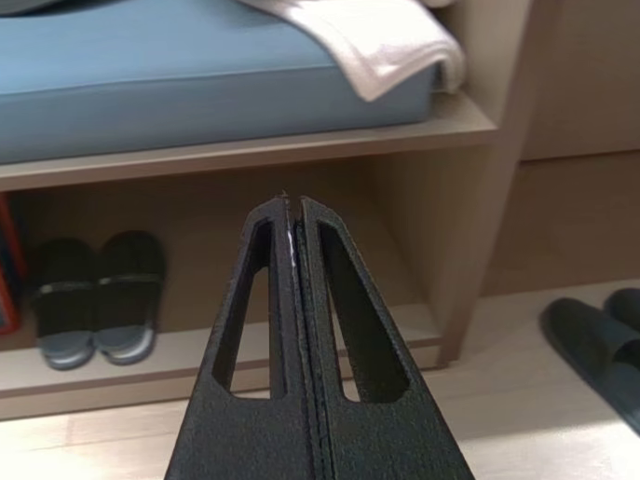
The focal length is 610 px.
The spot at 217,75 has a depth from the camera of 63.7 cm.
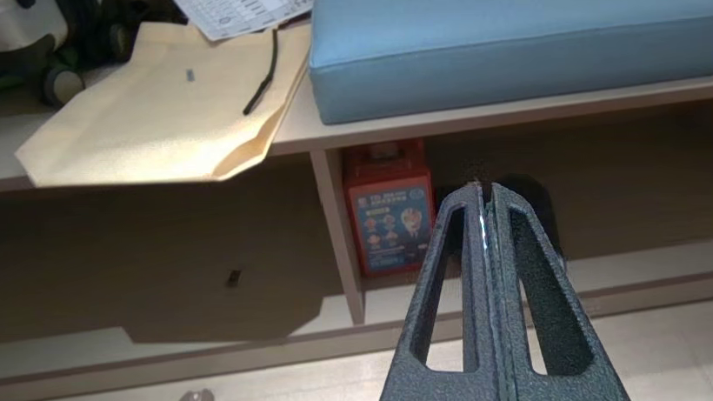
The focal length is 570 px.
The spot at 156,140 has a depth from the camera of 72.4 cm.
